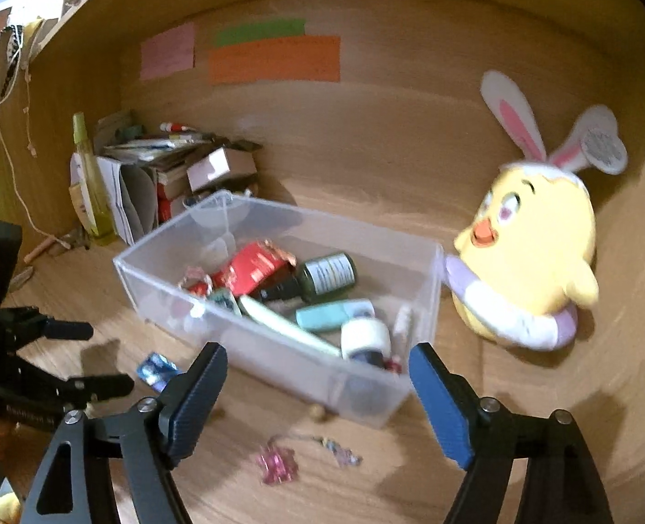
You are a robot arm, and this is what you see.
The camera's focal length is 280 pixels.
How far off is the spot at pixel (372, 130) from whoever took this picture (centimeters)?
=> 31.9 centimeters
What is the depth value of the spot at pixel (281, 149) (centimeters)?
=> 37.6 centimeters
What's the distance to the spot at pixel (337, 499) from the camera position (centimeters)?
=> 13.5 centimeters
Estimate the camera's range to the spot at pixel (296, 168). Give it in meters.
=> 0.384 meters
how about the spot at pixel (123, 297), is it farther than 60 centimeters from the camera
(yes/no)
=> no
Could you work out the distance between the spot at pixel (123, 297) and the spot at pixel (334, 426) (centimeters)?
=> 27.2 centimeters
